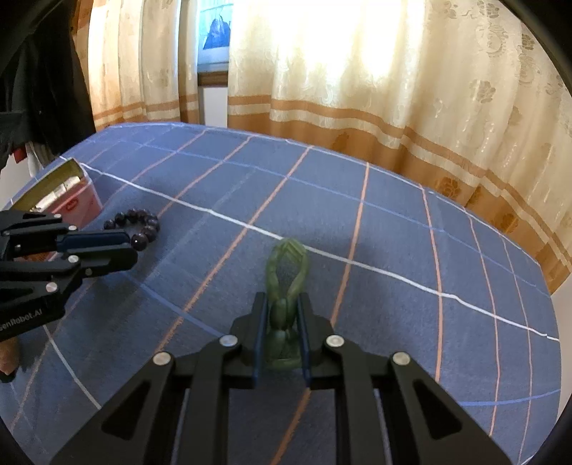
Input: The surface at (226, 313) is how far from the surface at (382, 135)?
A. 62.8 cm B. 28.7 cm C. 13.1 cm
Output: A
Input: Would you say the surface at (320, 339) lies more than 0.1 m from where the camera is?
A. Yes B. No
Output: B
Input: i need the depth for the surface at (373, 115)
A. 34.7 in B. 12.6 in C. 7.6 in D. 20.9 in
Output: D
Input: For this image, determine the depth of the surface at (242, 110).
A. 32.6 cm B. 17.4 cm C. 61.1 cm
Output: C
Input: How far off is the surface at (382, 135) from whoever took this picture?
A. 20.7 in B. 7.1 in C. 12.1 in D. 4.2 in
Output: A
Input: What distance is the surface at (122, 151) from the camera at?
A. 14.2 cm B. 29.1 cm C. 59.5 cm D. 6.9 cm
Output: B
